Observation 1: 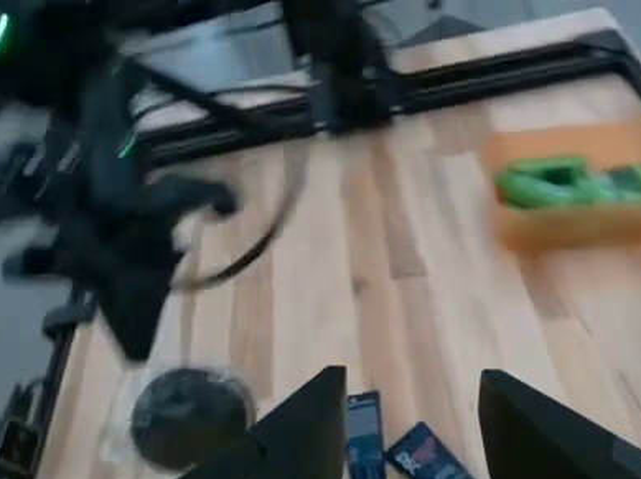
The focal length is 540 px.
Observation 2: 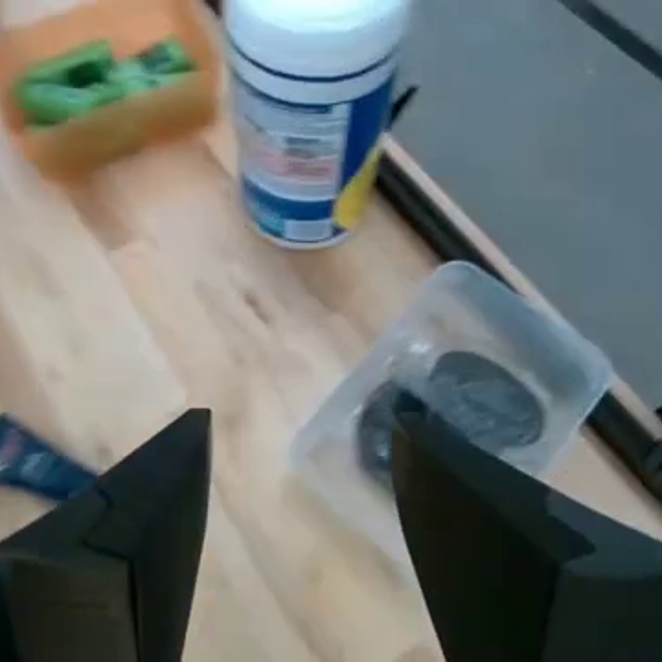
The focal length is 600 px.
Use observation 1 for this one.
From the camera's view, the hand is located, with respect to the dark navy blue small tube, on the left.
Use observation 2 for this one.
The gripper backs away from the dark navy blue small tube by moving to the right.
